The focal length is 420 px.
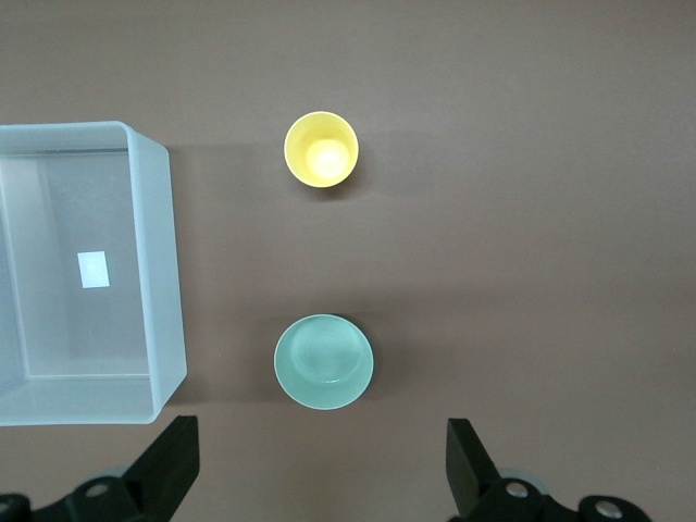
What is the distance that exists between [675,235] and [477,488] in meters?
0.557

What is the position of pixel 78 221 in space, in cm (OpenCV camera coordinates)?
(-34.7, -5.7, 53.2)

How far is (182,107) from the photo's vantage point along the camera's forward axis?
510 mm

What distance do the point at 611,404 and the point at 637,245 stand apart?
21.1 centimetres

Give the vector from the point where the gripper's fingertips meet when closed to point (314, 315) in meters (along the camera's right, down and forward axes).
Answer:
(-0.033, -0.003, 0.337)

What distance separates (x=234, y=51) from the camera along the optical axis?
1.640 feet

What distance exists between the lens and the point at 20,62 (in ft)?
1.665

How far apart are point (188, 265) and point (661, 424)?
65.6 cm

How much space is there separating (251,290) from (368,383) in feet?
0.615

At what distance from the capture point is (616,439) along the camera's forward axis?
0.560 meters

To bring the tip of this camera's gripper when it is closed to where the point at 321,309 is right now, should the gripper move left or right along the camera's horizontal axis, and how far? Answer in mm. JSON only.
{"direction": "left", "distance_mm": 28}

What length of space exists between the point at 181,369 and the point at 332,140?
0.346 meters

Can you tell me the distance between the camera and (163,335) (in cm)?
48.4

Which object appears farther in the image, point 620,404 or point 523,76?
point 620,404

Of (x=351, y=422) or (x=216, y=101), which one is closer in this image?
(x=216, y=101)

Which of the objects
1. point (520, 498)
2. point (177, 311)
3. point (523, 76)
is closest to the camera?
point (520, 498)

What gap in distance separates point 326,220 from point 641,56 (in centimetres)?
41.7

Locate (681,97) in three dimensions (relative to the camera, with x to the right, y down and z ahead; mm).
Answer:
(391, -199, 495)

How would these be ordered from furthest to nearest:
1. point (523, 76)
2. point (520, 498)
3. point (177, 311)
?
point (177, 311), point (523, 76), point (520, 498)

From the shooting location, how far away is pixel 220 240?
0.534 m

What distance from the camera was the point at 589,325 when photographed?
0.538 meters

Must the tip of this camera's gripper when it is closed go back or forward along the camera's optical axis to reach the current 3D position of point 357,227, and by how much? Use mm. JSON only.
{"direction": "forward", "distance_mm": 363}

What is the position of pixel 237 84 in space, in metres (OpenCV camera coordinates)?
(-0.137, -0.219, 0.505)

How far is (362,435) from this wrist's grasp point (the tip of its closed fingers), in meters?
0.438

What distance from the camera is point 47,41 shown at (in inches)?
19.81

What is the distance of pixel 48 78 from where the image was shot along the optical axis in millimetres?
509
